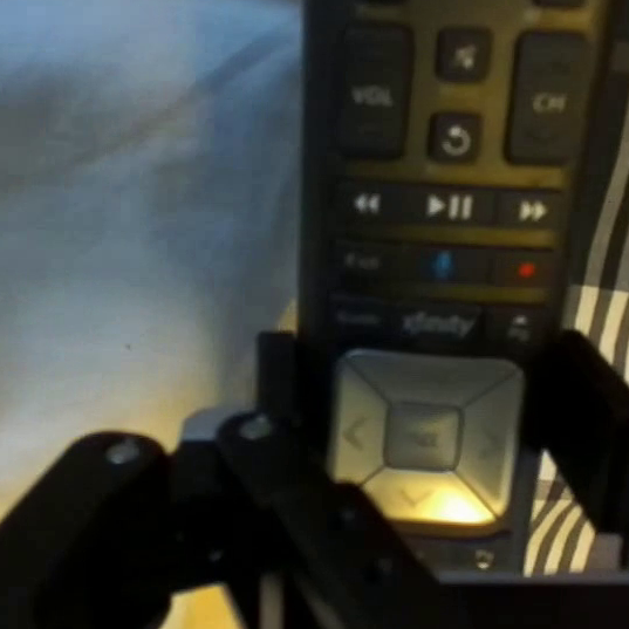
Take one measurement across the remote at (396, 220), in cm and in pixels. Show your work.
True size: about 4.4 cm
Endpoints: (302, 218), (569, 224)
Size in the image = sqrt((569 - 302)^2 + (224 - 218)^2) = 267 px
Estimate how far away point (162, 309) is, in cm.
21.5
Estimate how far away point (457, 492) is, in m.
0.157
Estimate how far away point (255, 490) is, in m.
0.107
